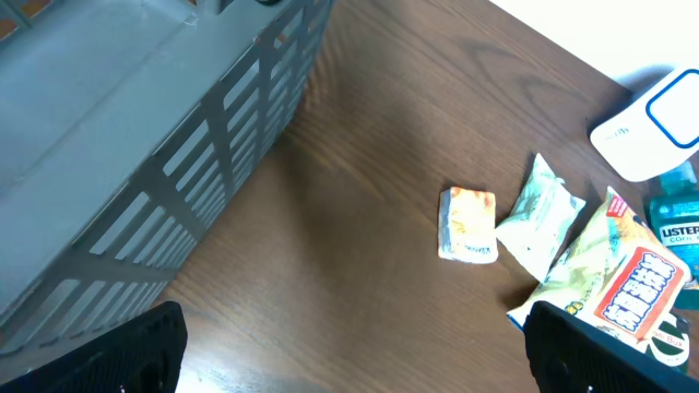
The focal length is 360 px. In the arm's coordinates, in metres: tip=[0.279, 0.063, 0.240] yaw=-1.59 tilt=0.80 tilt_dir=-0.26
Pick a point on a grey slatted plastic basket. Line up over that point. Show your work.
Grey slatted plastic basket: pixel (144, 214)
Spot straight below the gripper: (285, 316)
Offset right in the picture ≈ -0.068 m
Offset up in the picture ≈ 0.037 m
Picture right, in the arm's axes = (cos(yaw), sin(yaw)) = (cos(-1.59), sin(-1.59)) = (-0.019, -1.000)
Picture up, in the arm's axes = (-sin(yaw), cos(yaw)) = (1.000, -0.019)
Move = offset right × picture right + offset up × picture up = -0.068 × (-0.019, -1.000) + 0.037 × (1.000, -0.019) = (0.038, 0.067) m
New position = tip + move = (0.279, 0.063) + (0.038, 0.067) = (0.317, 0.130) m
Distance to move = √(0.038² + 0.067²) = 0.077 m
Lined up before moving (within 0.02 m)? 0.077 ≥ 0.02, so no
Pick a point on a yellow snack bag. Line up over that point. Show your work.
Yellow snack bag: pixel (617, 276)
Spot straight below the gripper: (285, 316)
Offset right in the picture ≈ 0.315 m
Offset up in the picture ≈ 0.039 m
Picture right, in the arm's axes = (cos(yaw), sin(yaw)) = (cos(-1.59), sin(-1.59)) = (-0.019, -1.000)
Picture up, in the arm's axes = (-sin(yaw), cos(yaw)) = (1.000, -0.019)
Move = offset right × picture right + offset up × picture up = 0.315 × (-0.019, -1.000) + 0.039 × (1.000, -0.019) = (0.033, -0.316) m
New position = tip + move = (0.279, 0.063) + (0.033, -0.316) = (0.312, -0.253) m
Distance to move = √(0.033² + (-0.316)²) = 0.318 m
Lined up before moving (within 0.02 m)? 0.318 ≥ 0.02, so no
